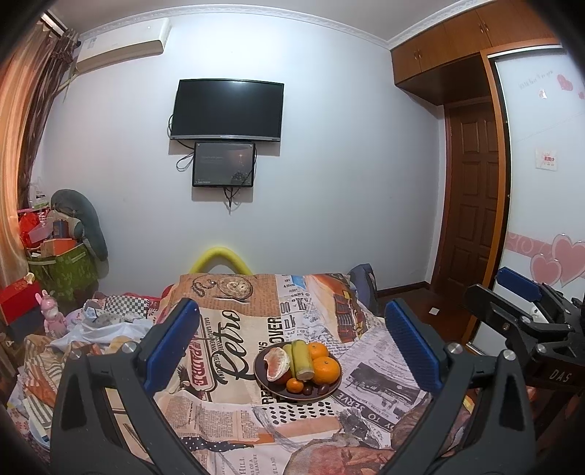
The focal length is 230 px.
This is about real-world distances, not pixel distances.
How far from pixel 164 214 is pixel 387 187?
5.709 feet

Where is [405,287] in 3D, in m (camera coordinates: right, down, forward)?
(1.168, 0.542, 2.097)

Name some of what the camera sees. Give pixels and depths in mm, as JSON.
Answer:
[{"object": "cloth-covered counter", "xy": [227, 292], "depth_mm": 716}]

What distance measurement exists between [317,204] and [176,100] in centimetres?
124.6

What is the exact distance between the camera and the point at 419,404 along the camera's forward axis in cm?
31.1

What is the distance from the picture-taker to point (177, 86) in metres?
1.15

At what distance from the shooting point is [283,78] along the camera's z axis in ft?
4.42

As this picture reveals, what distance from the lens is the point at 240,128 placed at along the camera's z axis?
1.30 meters

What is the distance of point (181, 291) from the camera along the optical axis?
2.199ft

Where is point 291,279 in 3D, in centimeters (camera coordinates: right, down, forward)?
(-0.7, 17.1, 86.7)

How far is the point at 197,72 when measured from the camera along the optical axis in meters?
1.17

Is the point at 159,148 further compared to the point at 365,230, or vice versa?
the point at 365,230

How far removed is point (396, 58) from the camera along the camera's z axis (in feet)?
4.78

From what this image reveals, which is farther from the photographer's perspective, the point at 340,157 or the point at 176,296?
the point at 340,157

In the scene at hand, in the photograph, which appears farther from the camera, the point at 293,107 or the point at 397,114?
the point at 397,114

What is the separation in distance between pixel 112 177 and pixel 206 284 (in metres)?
1.19

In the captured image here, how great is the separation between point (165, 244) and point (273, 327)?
1128mm

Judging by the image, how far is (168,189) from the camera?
1305 mm
